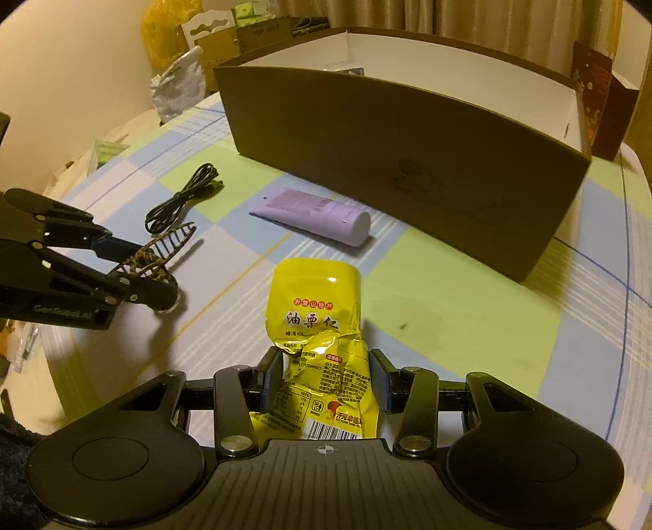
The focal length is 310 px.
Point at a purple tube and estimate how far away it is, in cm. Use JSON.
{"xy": [327, 217], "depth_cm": 22.0}
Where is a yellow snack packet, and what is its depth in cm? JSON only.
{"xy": [324, 400], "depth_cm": 11.2}
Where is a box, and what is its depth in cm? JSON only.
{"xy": [463, 140], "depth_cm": 15.4}
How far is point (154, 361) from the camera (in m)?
0.188
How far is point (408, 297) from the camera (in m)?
0.202
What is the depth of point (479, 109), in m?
0.131
